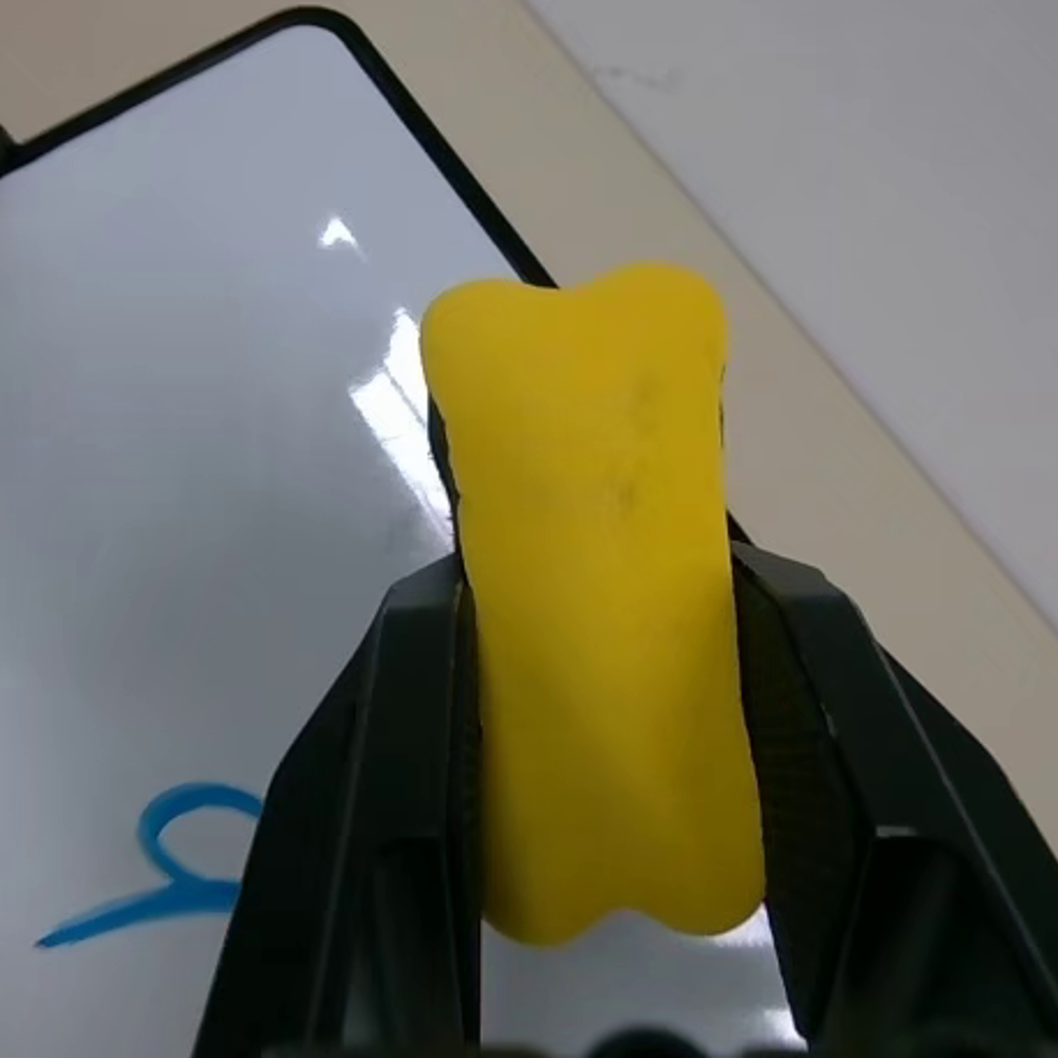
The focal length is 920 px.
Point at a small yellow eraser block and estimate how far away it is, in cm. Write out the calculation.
Location: (578, 393)
Endpoints: (569, 290), (631, 906)
Apparent size = √((631 − 569)² + (906 − 290)²) = 619 px
Actual size ≈ 5.9 cm
Distance = focal length × actual size / apparent size = 920 × 5.9 / 619 = 8.8 cm
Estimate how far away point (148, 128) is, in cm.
17.9
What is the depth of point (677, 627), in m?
0.084
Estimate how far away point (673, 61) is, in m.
0.214
